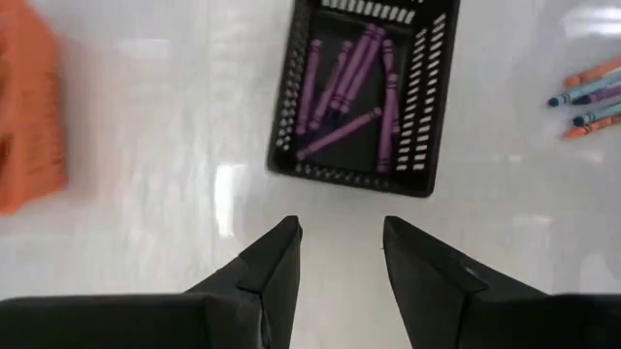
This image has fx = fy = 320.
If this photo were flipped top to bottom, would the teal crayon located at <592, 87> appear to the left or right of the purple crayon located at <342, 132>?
right
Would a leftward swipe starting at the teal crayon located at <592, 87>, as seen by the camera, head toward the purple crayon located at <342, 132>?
yes
